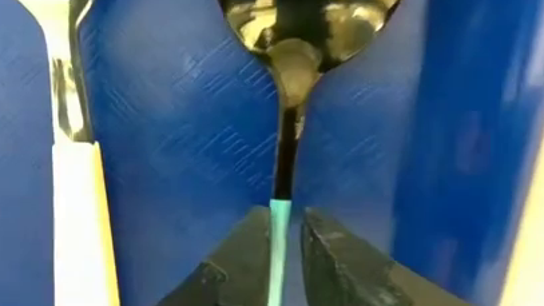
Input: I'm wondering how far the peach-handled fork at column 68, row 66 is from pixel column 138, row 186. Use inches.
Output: around 1.4 inches
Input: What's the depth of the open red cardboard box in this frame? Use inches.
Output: not in this picture
